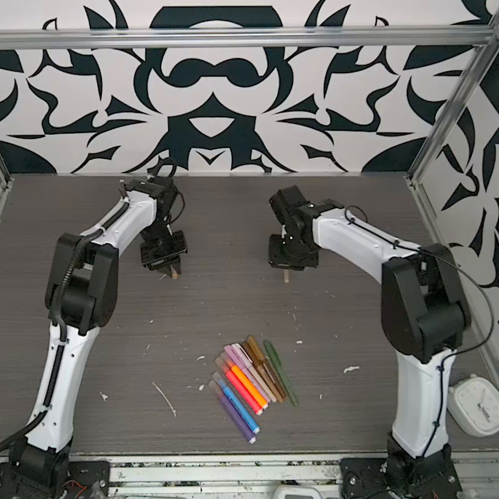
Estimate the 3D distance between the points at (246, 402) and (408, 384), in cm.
32.1
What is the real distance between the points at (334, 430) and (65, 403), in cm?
49.5
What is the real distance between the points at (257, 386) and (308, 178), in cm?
62.3
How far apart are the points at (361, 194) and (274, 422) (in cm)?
70.5
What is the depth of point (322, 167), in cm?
126.3
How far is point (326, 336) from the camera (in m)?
0.933
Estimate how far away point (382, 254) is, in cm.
58.9
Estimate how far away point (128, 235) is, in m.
0.713
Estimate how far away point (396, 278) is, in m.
0.543
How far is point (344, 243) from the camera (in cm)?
67.1
